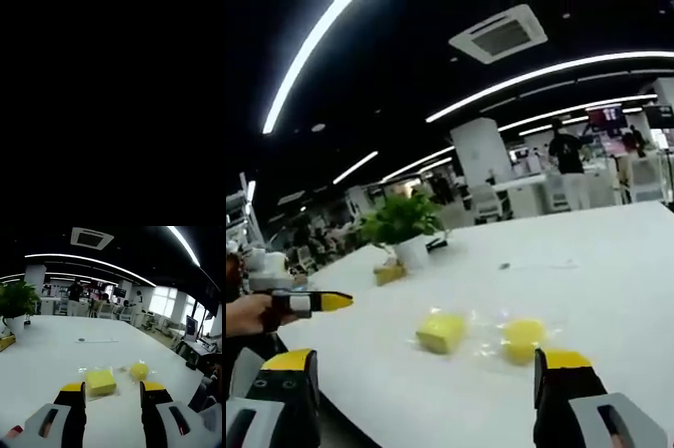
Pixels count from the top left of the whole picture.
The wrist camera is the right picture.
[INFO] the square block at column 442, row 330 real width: 10 centimeters
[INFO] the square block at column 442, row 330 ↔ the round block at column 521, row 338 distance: 16 centimeters
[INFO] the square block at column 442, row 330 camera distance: 42 centimeters
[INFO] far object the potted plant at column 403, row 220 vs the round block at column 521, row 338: the potted plant
